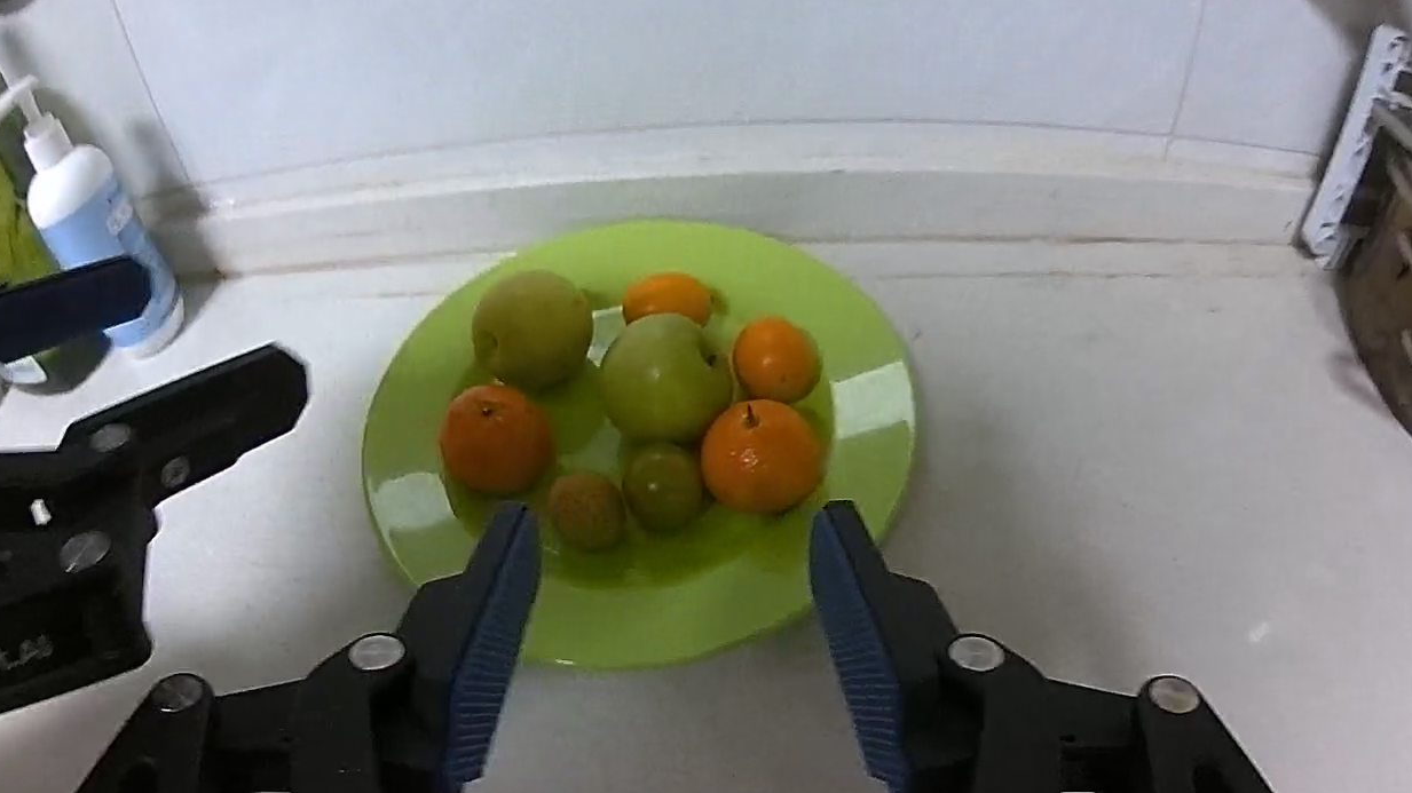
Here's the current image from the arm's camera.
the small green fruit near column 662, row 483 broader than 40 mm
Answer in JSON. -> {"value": false}
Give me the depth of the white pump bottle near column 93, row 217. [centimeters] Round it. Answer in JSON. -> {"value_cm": 29}
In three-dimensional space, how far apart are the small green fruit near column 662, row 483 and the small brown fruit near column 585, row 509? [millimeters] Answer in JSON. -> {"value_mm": 28}
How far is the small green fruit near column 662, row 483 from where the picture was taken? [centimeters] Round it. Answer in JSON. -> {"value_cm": 24}
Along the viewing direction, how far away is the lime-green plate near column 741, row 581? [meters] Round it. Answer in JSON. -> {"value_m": 0.22}
